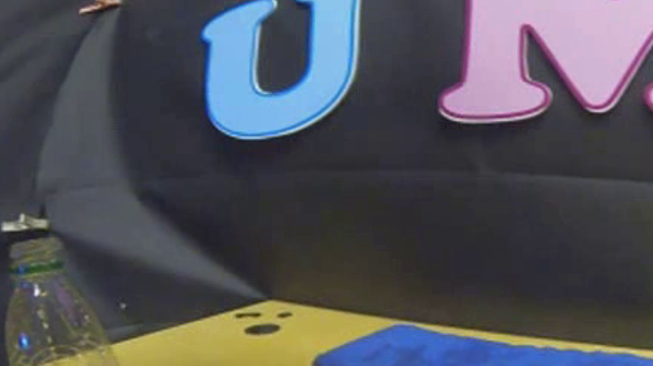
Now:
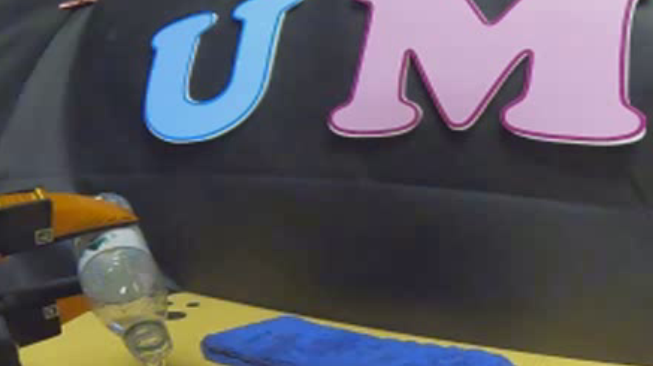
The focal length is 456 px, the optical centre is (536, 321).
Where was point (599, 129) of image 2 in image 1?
out of view
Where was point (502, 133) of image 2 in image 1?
[648, 116]
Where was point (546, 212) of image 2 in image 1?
out of view
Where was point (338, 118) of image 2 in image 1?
[450, 102]
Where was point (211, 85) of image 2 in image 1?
[285, 75]
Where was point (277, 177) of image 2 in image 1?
[378, 169]
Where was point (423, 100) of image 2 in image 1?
[552, 80]
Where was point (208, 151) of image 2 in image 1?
[292, 147]
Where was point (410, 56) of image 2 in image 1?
[527, 31]
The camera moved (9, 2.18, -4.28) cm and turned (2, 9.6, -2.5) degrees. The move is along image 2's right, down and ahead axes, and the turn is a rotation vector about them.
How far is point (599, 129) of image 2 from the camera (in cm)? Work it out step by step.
In image 1: out of view, so can't triangulate
Estimated depth ≈ 44.1 cm
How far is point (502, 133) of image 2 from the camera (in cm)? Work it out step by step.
In image 1: (648, 116)
Lens distortion: too large to triangulate
Estimated depth ≈ 45.7 cm
